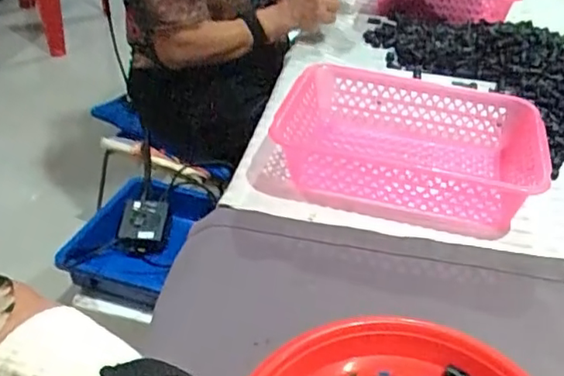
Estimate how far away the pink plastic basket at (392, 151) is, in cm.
70.3
